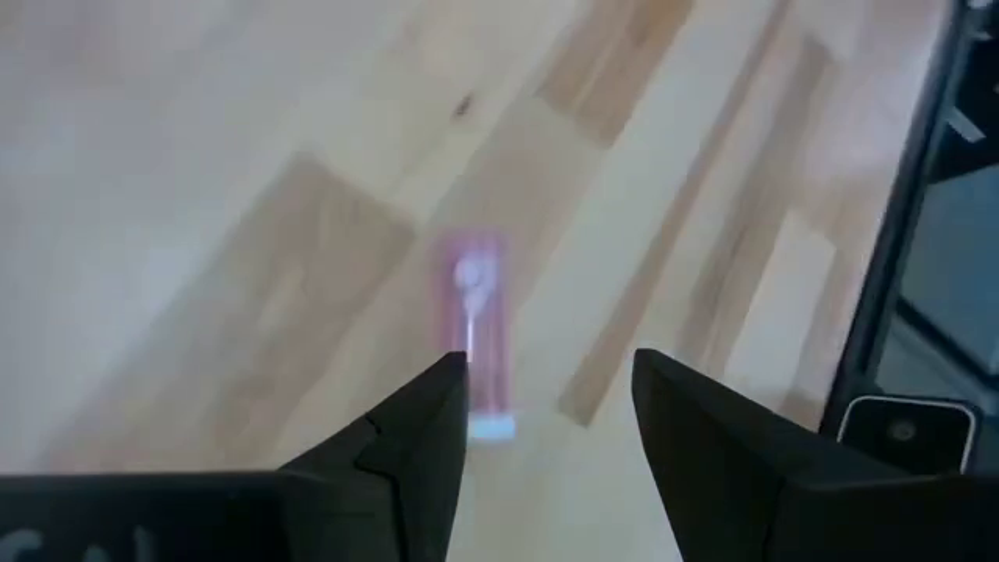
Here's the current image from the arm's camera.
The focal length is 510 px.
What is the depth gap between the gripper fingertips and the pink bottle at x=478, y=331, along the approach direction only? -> about 6.3 cm
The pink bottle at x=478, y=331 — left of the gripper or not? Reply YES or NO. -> YES
